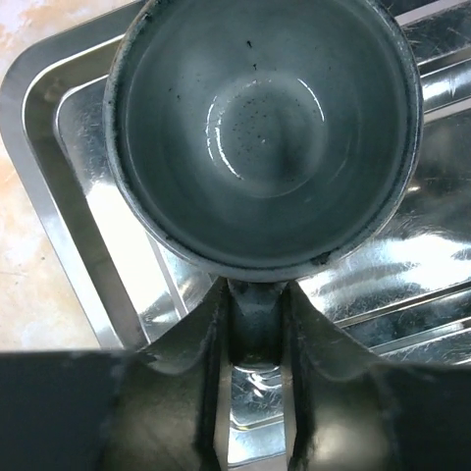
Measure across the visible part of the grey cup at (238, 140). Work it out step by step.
Real span ≈ 8.6 cm
Edge pixels: (106, 140), (418, 140)
Span in pixels = 418 - 106 = 312 px
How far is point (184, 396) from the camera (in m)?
0.061
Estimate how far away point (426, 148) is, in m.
0.178
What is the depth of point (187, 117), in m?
0.130
